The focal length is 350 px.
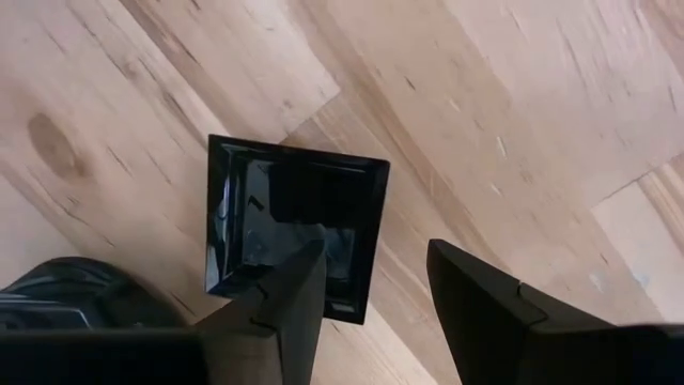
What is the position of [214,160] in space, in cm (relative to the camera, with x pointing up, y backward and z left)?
(1.1, -12.2, 4.7)

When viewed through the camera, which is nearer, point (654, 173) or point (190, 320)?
point (654, 173)

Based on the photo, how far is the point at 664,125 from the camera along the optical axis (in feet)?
0.376

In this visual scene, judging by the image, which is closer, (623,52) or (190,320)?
(623,52)

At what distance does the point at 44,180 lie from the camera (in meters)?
0.150

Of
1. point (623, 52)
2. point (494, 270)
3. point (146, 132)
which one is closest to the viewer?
point (494, 270)

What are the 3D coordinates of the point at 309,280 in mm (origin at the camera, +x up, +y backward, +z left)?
(-20, -79, 9)

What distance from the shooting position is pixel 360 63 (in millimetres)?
122

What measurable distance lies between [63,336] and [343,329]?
0.126m

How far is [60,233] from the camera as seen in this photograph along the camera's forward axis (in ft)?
0.511

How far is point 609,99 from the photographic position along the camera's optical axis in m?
0.115

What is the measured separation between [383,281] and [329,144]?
5.9 cm

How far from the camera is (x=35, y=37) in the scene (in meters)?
0.135

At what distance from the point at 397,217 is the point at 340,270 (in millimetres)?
29

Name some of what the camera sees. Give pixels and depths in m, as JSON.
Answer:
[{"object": "square black plate", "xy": [294, 227], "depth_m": 0.131}]

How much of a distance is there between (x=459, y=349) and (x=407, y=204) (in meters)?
0.059

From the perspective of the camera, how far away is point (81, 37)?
132 mm

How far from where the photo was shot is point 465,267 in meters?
0.082
